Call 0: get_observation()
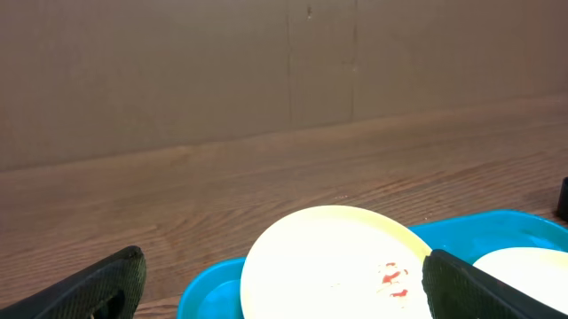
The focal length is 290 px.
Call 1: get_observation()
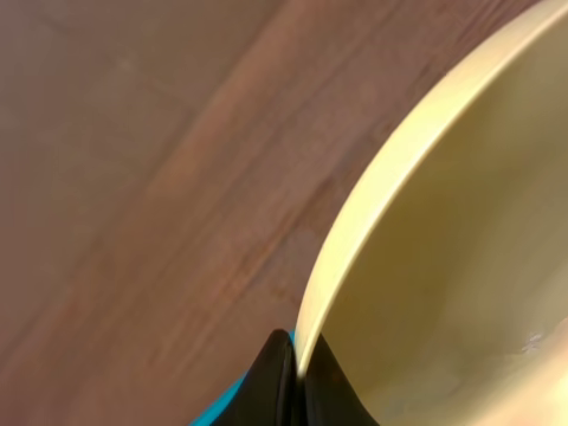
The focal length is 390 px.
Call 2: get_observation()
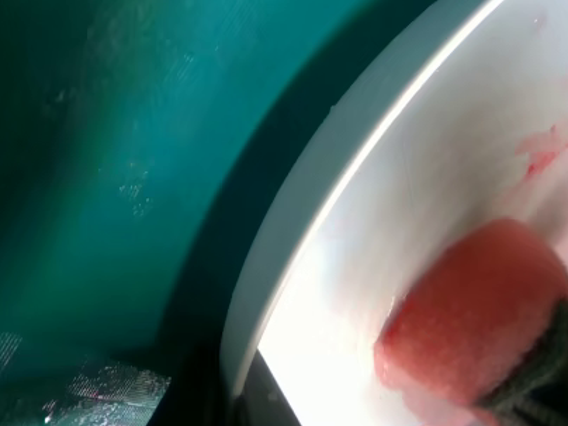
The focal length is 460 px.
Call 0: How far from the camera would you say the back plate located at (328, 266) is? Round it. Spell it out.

twenty-nine centimetres

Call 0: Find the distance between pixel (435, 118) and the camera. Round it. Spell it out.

sixty-five centimetres

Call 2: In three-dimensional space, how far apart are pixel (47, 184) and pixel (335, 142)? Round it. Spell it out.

five centimetres

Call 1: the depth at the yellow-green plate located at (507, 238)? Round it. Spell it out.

twelve centimetres

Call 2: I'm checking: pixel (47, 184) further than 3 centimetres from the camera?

yes

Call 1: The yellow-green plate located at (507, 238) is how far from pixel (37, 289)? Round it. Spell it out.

seventy-seven centimetres

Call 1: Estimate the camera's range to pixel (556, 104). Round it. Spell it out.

ten centimetres

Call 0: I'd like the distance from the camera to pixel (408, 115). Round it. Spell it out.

sixty-seven centimetres

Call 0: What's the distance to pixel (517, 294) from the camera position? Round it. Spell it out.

six centimetres

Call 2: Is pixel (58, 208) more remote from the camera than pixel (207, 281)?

no

